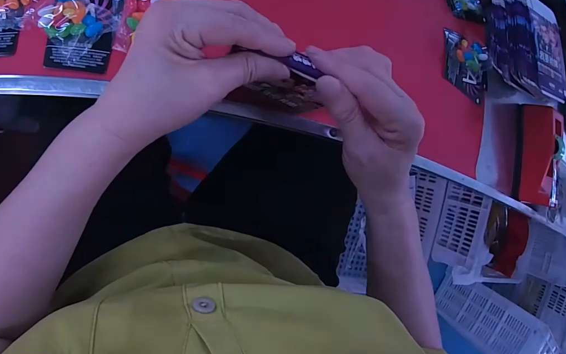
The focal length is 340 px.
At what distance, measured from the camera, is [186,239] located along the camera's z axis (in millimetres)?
281

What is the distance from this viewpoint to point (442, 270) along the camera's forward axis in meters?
1.290

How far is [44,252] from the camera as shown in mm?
175

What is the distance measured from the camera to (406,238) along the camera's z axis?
10.68 inches

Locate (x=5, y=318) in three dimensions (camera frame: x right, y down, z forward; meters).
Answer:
(-0.174, 0.087, 0.151)

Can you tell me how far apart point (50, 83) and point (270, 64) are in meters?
0.185

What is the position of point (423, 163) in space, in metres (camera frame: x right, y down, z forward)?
(0.161, -0.021, 0.366)

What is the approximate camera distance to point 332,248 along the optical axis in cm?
50.8

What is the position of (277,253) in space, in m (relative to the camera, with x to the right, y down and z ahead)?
(-0.005, 0.073, 0.328)

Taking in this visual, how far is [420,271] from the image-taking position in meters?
0.288

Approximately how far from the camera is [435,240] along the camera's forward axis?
1.009 meters

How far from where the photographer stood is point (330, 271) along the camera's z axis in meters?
0.473

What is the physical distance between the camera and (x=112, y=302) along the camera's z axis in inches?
6.27
